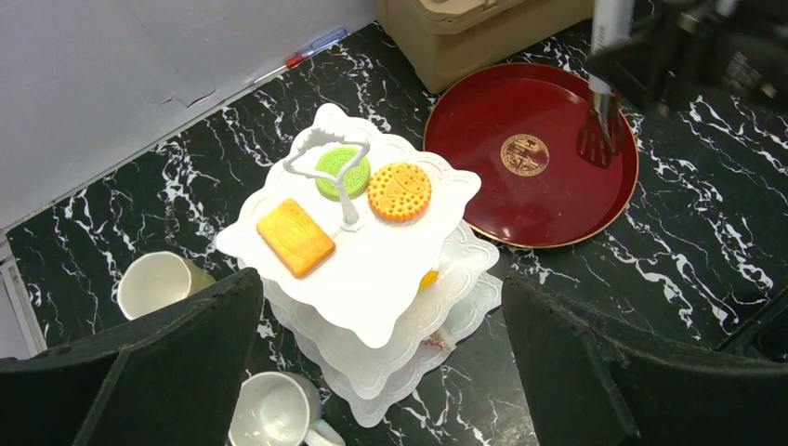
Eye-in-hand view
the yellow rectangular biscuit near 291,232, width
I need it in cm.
3.5cm
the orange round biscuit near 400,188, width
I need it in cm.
4.6cm
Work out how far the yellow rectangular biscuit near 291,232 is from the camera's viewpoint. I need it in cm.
29.3cm
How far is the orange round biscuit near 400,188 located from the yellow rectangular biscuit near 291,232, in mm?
87mm
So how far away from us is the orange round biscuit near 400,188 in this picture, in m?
0.299m
